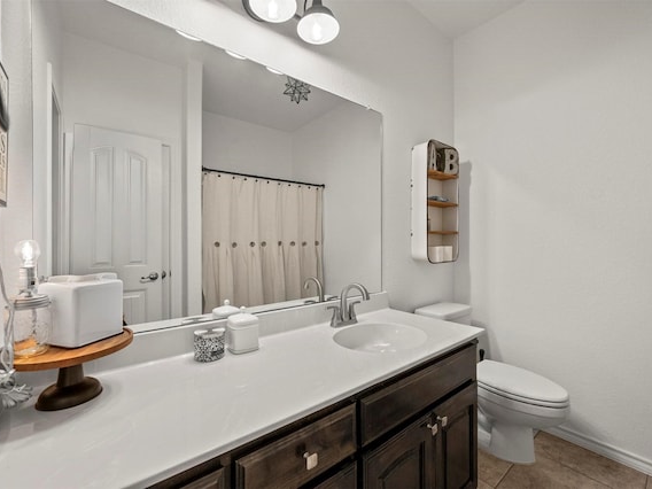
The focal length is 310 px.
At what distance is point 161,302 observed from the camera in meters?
1.10

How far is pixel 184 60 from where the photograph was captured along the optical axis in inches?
46.1

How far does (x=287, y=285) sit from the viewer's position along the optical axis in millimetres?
1503

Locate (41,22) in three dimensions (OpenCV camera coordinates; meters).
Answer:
(-0.84, -0.66, 0.90)

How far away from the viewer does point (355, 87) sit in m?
1.77

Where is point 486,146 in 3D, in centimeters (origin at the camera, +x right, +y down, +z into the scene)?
(114, -70, 229)

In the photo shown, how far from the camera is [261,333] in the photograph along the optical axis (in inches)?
51.8

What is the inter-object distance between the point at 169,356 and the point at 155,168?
663 millimetres

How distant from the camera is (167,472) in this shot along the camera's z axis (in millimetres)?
554

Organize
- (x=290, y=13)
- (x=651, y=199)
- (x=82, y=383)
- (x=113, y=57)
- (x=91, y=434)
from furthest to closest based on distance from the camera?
(x=651, y=199) > (x=290, y=13) > (x=113, y=57) > (x=82, y=383) > (x=91, y=434)

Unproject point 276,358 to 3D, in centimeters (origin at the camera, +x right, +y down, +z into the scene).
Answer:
(-17, 39, 108)

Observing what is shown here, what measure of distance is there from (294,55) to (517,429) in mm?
2235

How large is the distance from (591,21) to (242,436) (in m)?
2.67

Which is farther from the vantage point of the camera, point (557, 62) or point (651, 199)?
point (557, 62)

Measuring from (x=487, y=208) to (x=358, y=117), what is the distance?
1164mm

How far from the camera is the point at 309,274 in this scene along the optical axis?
1.60m

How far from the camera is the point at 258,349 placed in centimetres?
116

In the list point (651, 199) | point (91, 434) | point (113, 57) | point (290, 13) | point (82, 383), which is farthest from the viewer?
point (651, 199)

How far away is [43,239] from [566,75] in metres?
2.70

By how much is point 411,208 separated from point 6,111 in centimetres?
198

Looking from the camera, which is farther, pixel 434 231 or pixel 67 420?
pixel 434 231

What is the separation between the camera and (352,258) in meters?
1.78

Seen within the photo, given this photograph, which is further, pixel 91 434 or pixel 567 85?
pixel 567 85
